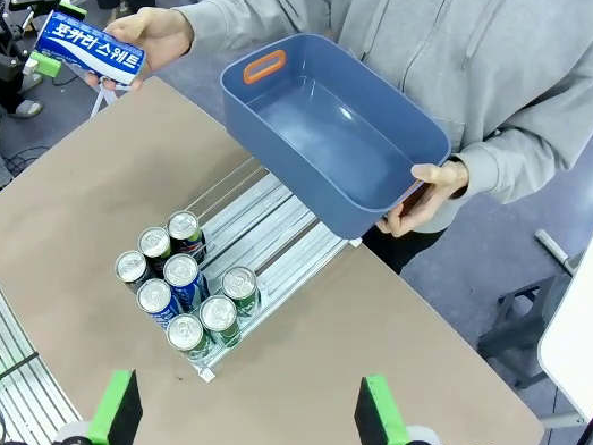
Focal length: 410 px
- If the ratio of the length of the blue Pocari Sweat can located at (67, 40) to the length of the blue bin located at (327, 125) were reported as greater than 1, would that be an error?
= yes
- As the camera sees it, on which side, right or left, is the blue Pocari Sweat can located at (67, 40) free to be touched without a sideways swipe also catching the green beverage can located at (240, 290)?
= left
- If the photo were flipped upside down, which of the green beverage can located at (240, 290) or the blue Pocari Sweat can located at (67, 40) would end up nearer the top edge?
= the green beverage can
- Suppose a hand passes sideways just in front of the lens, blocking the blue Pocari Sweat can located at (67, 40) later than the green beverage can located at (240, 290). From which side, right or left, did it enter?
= right
